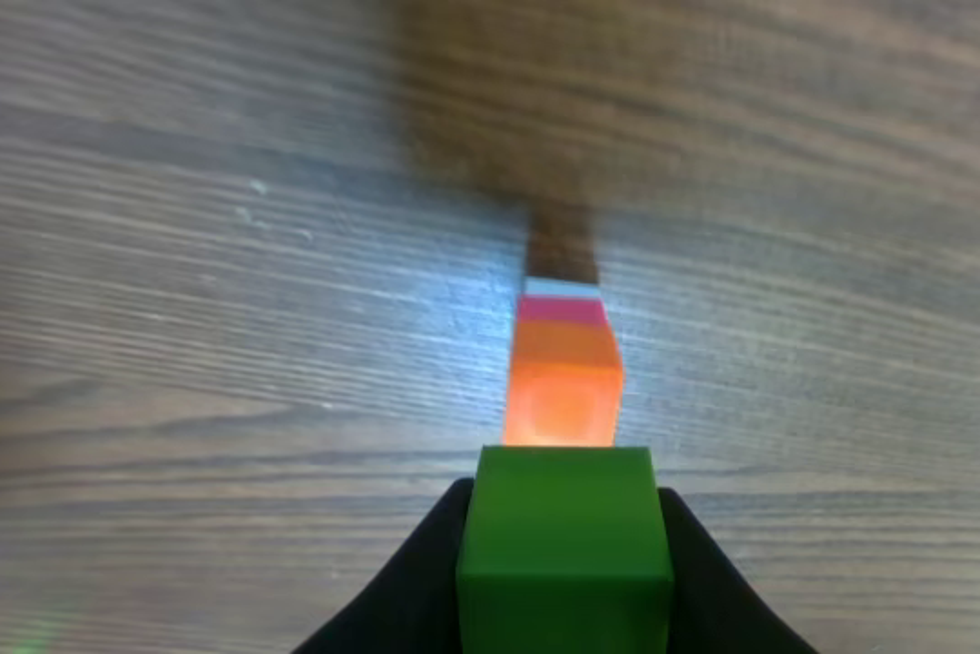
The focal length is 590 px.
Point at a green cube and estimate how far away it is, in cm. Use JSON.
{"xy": [567, 573], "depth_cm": 7.7}
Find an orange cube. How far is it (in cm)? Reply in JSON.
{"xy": [567, 373], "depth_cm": 14.2}
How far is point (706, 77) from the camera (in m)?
0.18
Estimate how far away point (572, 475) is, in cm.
9.2
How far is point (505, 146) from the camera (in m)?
0.19
